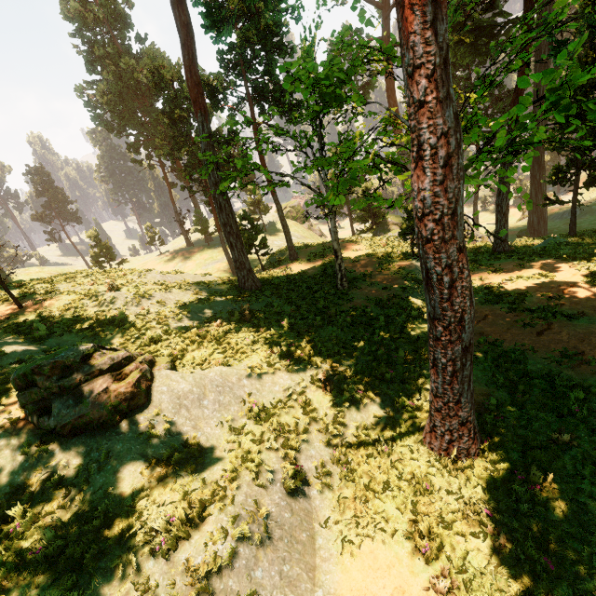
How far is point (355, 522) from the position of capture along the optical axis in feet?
22.3

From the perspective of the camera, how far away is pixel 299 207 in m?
65.2

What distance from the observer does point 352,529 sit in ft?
22.2

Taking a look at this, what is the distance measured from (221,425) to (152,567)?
3.24 metres

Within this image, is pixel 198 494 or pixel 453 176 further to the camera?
pixel 198 494

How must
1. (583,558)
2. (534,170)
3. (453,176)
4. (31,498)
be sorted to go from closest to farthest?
(453,176), (583,558), (31,498), (534,170)

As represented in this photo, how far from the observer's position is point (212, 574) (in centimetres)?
537

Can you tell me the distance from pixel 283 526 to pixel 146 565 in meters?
2.66

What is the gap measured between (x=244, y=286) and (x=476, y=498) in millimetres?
14220

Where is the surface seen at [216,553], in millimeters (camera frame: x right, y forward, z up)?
(-1494, 5465, -4688)

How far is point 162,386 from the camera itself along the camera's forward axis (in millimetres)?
8414

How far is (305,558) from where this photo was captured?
6.34 m

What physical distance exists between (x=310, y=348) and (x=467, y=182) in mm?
7581

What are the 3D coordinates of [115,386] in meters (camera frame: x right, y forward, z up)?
(-4.57, 7.44, -2.22)

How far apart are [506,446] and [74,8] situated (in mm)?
60745

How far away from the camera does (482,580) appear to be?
5.44m

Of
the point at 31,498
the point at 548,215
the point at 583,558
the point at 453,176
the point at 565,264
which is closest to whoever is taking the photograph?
the point at 453,176

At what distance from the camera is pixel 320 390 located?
31.4ft

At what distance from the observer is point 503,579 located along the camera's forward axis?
5391mm

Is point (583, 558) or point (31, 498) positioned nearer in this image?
point (583, 558)

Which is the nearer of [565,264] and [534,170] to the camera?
[565,264]

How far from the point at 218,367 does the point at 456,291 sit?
7.13 metres

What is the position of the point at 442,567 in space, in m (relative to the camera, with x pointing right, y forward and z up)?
(2.80, 5.76, -5.21)
